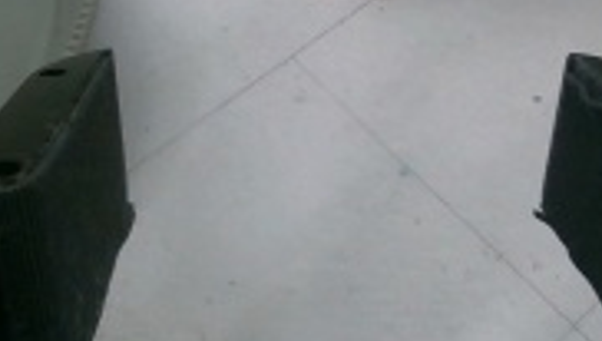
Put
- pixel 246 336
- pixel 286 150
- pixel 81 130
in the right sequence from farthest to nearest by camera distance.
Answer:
pixel 286 150, pixel 246 336, pixel 81 130

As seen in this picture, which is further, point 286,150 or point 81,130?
point 286,150

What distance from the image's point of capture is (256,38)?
19.0cm

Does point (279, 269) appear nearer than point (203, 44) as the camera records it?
Yes

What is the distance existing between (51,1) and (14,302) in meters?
0.14

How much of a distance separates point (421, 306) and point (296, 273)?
0.03 m

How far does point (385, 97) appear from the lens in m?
0.18

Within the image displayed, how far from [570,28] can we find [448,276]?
79 millimetres

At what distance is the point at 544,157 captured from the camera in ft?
0.57

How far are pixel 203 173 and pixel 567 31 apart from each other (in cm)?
10.3

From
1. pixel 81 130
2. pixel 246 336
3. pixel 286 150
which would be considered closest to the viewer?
pixel 81 130

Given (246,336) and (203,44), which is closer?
(246,336)

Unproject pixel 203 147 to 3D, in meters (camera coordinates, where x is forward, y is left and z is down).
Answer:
(0.176, 0.024, -0.006)

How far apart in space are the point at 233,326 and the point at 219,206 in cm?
2.9

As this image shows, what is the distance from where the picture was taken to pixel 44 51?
0.19 m

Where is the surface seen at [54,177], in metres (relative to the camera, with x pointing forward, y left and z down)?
(0.080, 0.028, 0.001)

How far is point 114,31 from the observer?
192mm

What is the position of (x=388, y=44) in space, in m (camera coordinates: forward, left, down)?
(0.189, -0.023, -0.033)

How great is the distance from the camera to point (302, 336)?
155mm

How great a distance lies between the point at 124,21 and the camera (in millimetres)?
193

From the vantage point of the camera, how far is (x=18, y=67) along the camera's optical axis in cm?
18.5

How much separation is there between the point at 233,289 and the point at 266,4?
0.08m

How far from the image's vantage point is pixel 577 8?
0.635ft
